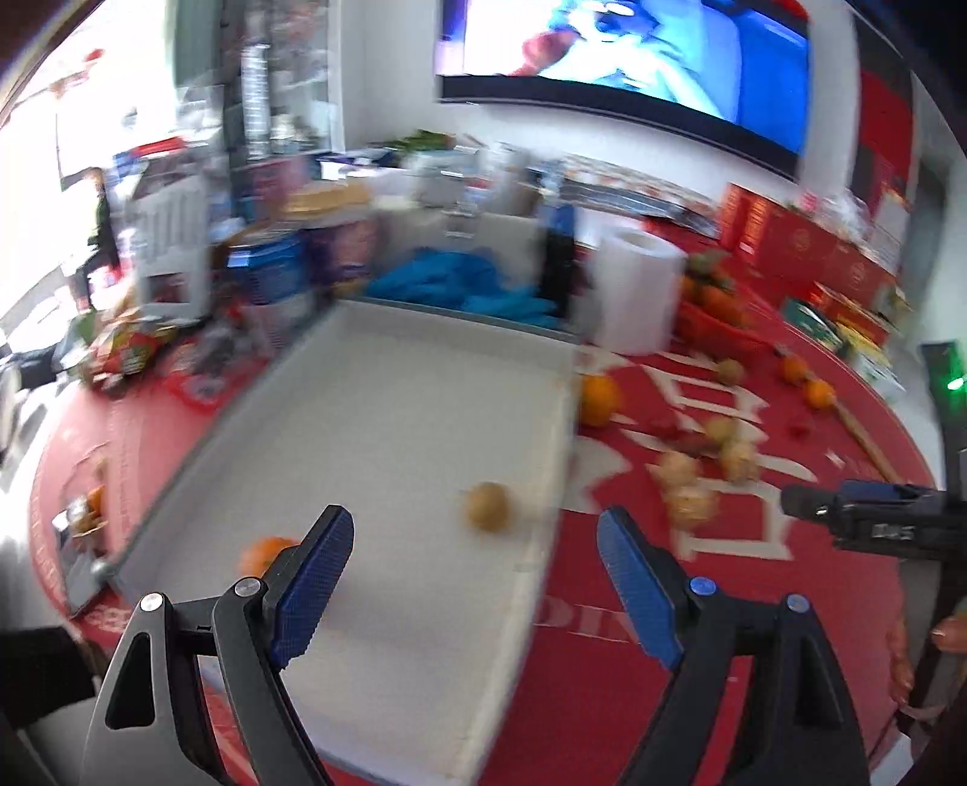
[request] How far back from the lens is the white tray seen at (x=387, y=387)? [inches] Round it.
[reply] 11 in
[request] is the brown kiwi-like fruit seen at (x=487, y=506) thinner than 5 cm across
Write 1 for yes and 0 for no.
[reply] 1
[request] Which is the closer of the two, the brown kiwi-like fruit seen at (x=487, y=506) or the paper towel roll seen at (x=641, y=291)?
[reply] the brown kiwi-like fruit
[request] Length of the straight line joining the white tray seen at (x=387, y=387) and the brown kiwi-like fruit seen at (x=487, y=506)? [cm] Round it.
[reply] 13 cm
